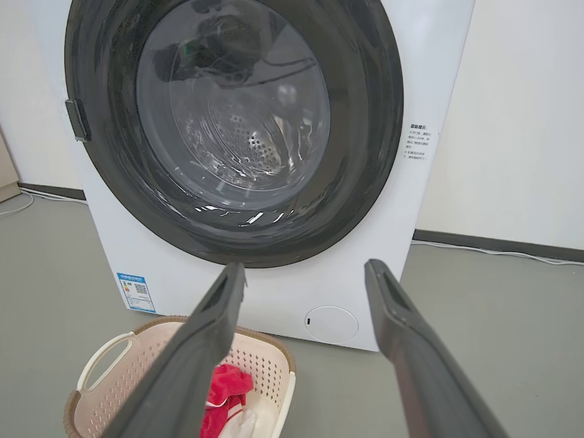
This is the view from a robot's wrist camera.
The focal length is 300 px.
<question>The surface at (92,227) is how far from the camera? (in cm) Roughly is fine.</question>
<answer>The camera is 109 centimeters from the surface at (92,227).</answer>
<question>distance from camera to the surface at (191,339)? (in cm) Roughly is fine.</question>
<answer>Somewhere near 7 centimeters.</answer>
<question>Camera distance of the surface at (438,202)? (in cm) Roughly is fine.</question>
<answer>I'd say 92 centimeters.</answer>
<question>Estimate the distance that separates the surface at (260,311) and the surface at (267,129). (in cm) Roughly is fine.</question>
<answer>Estimated: 37 centimeters.</answer>
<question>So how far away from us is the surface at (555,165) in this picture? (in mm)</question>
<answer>The depth is 794 millimeters.</answer>
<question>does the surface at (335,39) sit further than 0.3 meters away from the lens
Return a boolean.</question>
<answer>true</answer>
